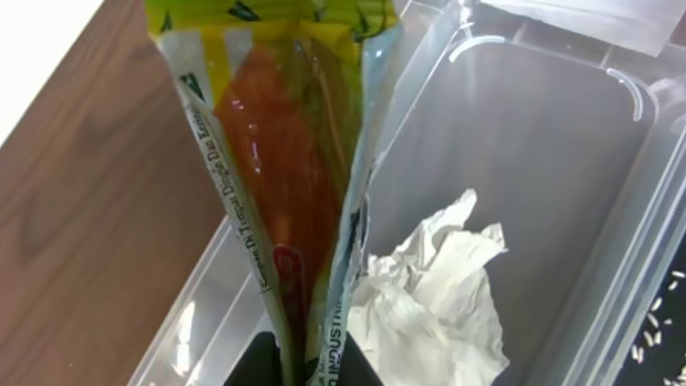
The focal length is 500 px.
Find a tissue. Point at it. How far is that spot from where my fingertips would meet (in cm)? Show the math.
Where the fingertips would meet: pixel (291, 375), depth ≈ 9.5 cm
Tissue: pixel (424, 325), depth ≈ 22.3 cm
Forward = object depth - fingertip depth = 22.3 - 9.5 = 12.8 cm
Right of the fingertips ≈ 6.0 cm
Down from the fingertips ≈ 2.5 cm
Straight-line distance = √(forward² + right² + down²) = √(12.8² + 6.0² + 2.5²) = 14.4 cm
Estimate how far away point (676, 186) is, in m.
0.152
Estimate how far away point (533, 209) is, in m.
0.252
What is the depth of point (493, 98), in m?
0.278
